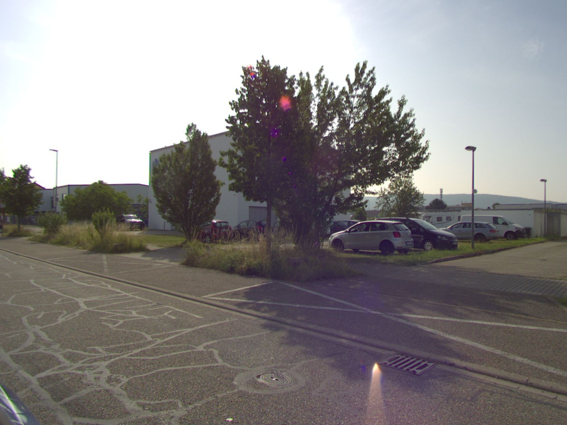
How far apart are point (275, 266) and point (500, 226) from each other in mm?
25241

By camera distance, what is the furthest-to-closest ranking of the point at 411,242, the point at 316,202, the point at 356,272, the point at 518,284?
the point at 411,242, the point at 316,202, the point at 356,272, the point at 518,284

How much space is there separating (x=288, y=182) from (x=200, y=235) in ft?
47.6

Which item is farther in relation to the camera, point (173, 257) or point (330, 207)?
point (173, 257)

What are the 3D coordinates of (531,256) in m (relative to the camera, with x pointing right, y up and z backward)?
(10.93, -1.86, -15.86)

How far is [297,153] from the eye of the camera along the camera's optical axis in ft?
35.8

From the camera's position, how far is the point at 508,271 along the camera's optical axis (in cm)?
1056

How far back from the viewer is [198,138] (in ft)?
69.9

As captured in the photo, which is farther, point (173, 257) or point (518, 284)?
point (173, 257)

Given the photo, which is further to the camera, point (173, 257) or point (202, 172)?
point (202, 172)

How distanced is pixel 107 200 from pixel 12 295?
141 ft

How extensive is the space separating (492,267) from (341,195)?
5954 mm

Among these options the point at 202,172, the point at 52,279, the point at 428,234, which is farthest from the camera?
the point at 202,172

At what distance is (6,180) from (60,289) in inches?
1592

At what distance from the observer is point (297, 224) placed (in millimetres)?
15134

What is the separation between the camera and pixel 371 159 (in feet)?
41.0

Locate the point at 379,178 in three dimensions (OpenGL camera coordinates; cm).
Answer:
(347, 121, -1329)

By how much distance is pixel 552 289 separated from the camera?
760cm

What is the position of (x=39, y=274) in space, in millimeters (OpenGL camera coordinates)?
(-7330, -1830, -11658)

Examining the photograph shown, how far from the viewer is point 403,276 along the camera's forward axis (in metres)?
9.69

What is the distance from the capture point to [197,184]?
2058 centimetres

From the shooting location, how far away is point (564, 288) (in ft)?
25.2

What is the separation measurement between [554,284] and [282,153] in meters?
7.24
